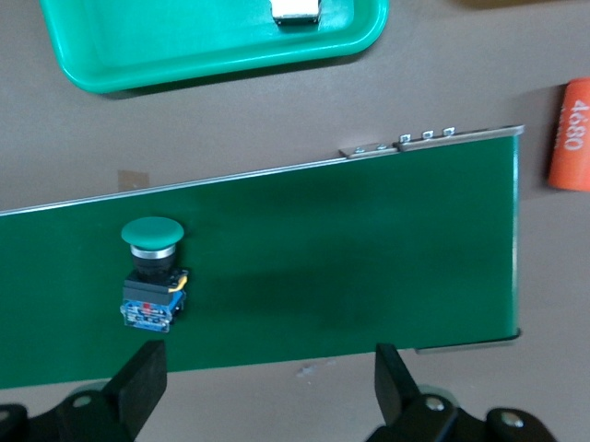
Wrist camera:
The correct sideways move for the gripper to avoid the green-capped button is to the right.
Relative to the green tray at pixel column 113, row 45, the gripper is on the right.
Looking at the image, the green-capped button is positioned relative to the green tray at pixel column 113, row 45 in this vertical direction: down.
